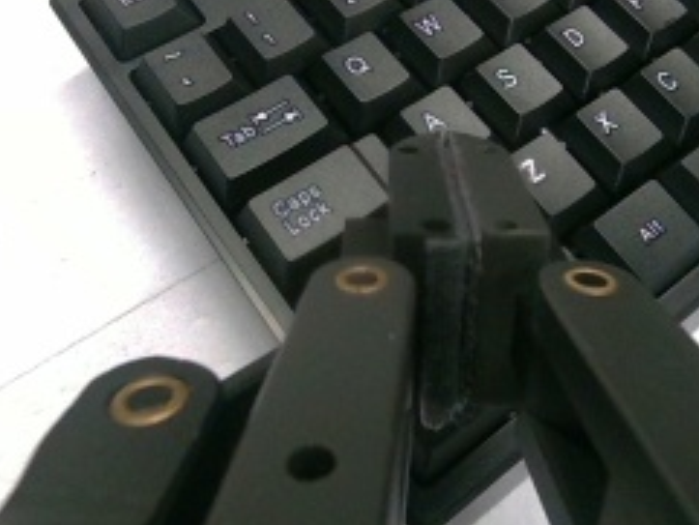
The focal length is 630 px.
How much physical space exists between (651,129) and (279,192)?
0.237ft

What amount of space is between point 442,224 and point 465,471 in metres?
0.040

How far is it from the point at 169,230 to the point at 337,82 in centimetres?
4.5

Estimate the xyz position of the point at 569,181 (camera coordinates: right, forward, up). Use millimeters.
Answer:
(41, 113, 15)

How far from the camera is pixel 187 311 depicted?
4.82 inches

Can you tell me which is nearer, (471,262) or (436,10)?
(471,262)

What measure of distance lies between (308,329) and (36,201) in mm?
87

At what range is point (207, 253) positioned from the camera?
128 millimetres

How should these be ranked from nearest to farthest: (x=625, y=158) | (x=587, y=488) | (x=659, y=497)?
1. (x=659, y=497)
2. (x=587, y=488)
3. (x=625, y=158)

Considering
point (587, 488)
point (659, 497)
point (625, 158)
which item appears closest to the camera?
point (659, 497)

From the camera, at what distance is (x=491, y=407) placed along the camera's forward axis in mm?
94

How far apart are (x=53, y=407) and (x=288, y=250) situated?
5.0cm

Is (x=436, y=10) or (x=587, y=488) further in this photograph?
(x=436, y=10)

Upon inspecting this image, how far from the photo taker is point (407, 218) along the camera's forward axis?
0.276ft

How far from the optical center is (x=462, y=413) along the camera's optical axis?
9.2 centimetres

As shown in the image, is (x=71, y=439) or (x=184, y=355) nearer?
(x=71, y=439)

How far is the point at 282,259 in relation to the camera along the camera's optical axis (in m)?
0.107

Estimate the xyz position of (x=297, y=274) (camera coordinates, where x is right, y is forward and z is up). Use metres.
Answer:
(-0.009, 0.108, -0.002)

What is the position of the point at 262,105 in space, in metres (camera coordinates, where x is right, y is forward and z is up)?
(-0.016, 0.117, 0.029)

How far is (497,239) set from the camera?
0.078 metres

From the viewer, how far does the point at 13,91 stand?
14.3 cm

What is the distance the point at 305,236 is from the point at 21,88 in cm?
8.1

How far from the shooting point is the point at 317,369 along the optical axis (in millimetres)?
64
